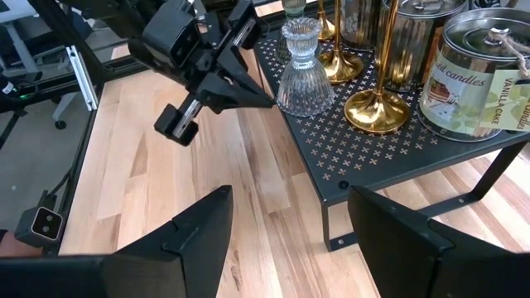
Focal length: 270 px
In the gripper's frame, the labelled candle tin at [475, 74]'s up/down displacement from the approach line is 3.8 centimeters up.
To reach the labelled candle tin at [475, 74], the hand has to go right.
